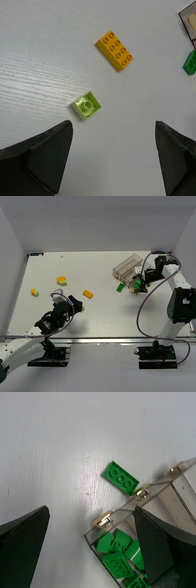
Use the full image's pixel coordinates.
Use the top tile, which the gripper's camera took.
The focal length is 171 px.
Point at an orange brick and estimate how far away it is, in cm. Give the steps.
Pixel: (115, 50)
Edges: (102, 36), (127, 65)
Size in pixels = sqrt((127 - 102)**2 + (65 - 36)**2) = 38 px
True size ~ 6.3 cm
Distance from the camera = focal length * true size / size in pixels = 171 * 6.3 / 38 = 28.3 cm
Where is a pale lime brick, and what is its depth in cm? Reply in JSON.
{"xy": [86, 105], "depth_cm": 25.8}
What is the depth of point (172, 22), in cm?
41.3
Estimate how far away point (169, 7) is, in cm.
41.4
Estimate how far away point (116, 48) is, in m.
0.291
